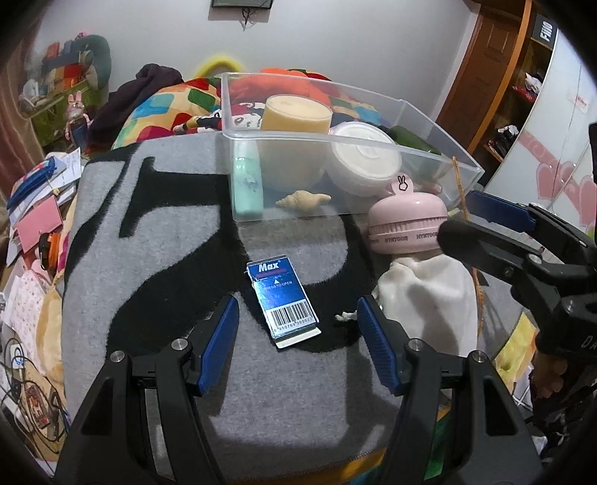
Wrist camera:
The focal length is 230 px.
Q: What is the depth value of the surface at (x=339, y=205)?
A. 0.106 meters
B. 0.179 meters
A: B
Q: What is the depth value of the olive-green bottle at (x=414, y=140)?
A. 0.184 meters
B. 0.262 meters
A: A
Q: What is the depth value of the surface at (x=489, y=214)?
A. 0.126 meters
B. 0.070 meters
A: A
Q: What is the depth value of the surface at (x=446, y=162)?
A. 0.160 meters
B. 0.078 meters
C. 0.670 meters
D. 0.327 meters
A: A
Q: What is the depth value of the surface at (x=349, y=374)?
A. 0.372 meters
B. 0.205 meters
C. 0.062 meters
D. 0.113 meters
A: D
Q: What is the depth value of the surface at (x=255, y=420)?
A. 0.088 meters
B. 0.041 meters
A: A
